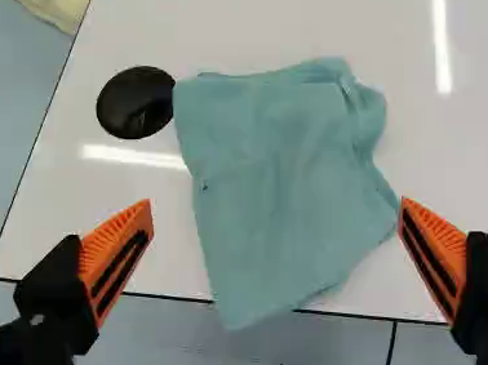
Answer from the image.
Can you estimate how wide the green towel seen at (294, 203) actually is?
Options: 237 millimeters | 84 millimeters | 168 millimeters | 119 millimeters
168 millimeters

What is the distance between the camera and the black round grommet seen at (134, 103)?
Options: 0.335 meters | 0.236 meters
0.335 meters

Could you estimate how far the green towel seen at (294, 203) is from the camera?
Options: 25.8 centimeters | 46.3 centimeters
25.8 centimeters

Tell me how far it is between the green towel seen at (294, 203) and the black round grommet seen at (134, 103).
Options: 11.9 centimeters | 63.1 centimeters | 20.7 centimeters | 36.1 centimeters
20.7 centimeters

